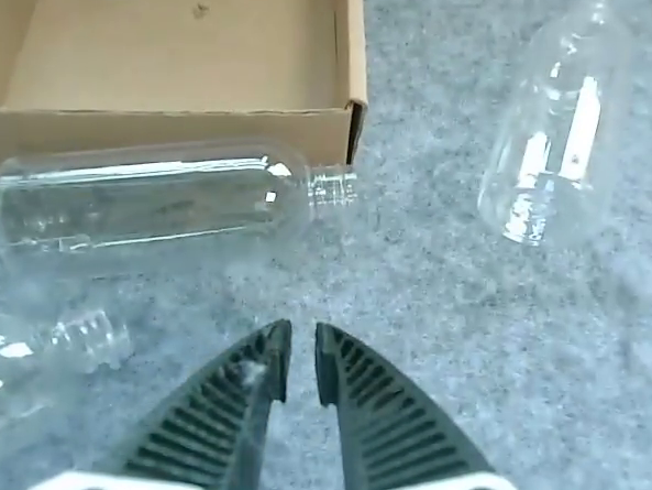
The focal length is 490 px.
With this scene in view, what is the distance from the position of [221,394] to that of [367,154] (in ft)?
0.41

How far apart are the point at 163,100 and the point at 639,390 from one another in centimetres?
20.5

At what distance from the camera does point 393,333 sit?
0.17 metres

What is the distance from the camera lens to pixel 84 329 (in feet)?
0.46

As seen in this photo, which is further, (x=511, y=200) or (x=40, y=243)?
(x=511, y=200)

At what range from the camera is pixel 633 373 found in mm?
161

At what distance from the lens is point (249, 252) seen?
17.7cm

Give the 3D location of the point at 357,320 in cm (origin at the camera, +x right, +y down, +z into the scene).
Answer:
(1.1, 2.6, 16.7)

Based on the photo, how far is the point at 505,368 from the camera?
16.1cm

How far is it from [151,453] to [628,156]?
20.4 cm

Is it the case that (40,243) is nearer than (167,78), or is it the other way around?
(40,243)

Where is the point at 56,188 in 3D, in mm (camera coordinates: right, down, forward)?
(-82, -17, 154)

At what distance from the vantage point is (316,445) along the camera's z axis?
0.15m

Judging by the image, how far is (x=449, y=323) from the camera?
16.7 cm

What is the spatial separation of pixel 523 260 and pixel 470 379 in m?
0.05

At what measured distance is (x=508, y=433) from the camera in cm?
15.3

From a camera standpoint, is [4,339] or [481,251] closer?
[4,339]
